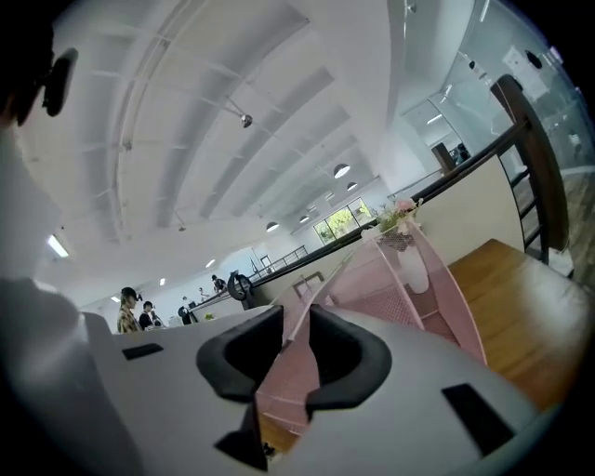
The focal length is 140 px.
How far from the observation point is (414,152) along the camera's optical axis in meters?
2.008

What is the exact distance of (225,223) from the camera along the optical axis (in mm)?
4981

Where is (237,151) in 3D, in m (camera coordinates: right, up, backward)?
(-1.368, 1.994, -2.892)

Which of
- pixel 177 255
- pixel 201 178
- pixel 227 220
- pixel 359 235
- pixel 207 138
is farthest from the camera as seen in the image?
pixel 227 220

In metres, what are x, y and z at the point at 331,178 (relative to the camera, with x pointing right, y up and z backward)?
(1.584, 2.476, -5.815)

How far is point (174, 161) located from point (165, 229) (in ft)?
7.957

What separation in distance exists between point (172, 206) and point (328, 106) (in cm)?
474.0

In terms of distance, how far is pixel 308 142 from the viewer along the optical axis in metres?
3.681

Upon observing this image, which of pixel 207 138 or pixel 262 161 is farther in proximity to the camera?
pixel 262 161

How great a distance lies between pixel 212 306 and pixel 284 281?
126.2 cm

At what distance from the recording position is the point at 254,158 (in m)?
3.365

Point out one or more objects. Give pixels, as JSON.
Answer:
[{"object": "pink organizer wall", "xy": [409, 280]}]

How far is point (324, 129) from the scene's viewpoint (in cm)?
342.2

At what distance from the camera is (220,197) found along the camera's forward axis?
396.7 cm

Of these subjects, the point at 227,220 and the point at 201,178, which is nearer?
the point at 201,178

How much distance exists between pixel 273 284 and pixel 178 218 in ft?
13.828

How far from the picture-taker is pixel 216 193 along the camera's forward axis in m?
3.736

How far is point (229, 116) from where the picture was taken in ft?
6.425
